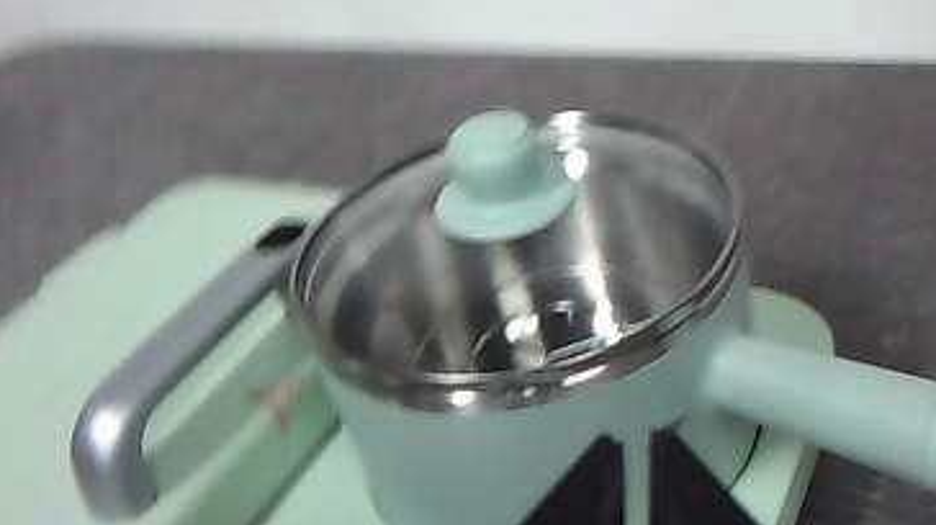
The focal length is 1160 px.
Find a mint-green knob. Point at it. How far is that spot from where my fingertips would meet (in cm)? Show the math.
Where the fingertips would meet: at (639, 473), depth ~ 12.3 cm
Mint-green knob: at (510, 186), depth ~ 37.1 cm
Ahead = object depth - fingertip depth = 37.1 - 12.3 = 24.8 cm
Right of the fingertips ~ -3.9 cm
Down from the fingertips ~ -3.2 cm
Total distance = sqrt(ahead**2 + right**2 + down**2) = sqrt(24.8**2 + (-3.9)**2 + (-3.2)**2) = 25.3 cm
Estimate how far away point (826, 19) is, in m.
0.79
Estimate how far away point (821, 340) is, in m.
0.47
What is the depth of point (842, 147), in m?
0.69
